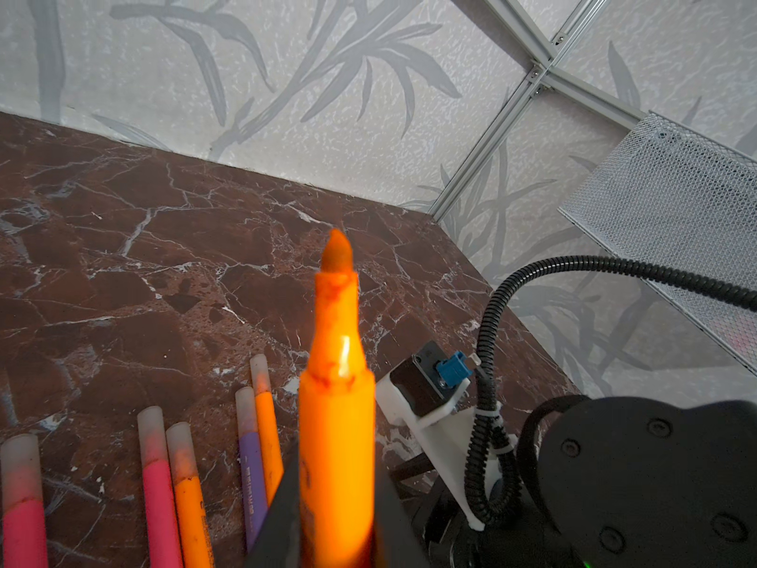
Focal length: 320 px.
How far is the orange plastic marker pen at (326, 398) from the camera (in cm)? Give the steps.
True size ≈ 1.4 cm
Endpoints: (298, 398), (374, 398)
Size in the image = 374 - 298 = 76 px
Depth = focal length × true size / size in the image = 320 × 1.4 / 76 = 5.9 cm
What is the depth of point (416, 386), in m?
0.190
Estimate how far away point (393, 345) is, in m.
0.414
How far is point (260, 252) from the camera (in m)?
0.412
